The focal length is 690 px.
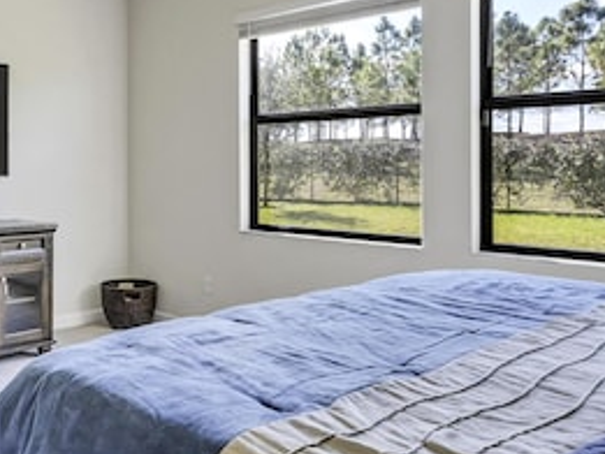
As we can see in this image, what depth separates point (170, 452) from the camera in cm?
107

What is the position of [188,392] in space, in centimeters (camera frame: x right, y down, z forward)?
(-21, 29, 123)

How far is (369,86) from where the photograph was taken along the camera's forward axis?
4211 mm

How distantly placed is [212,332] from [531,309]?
0.94 m

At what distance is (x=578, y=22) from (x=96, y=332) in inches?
137

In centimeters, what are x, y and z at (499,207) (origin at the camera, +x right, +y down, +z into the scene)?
(94, -11, 378)

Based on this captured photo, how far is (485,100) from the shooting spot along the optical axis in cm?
374

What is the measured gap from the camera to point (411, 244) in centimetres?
400

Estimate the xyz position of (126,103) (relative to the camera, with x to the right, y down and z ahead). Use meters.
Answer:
(-1.39, -0.98, 5.22)

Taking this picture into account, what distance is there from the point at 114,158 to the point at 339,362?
406 centimetres

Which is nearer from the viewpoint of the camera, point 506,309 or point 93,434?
point 93,434

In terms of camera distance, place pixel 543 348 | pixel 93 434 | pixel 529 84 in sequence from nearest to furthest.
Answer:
pixel 93 434, pixel 543 348, pixel 529 84

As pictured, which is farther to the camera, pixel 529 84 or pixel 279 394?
pixel 529 84

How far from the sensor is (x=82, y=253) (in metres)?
4.96

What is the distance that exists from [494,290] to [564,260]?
1.40 metres

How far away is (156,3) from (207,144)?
1213 millimetres

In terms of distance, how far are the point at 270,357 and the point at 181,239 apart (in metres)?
3.59

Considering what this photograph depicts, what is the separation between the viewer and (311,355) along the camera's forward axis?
1525 mm

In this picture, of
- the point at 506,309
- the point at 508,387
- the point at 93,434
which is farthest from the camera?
the point at 506,309

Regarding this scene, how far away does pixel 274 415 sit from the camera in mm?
1153

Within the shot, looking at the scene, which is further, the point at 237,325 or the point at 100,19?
the point at 100,19

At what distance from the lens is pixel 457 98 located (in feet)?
12.3

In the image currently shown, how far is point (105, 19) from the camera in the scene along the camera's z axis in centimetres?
501
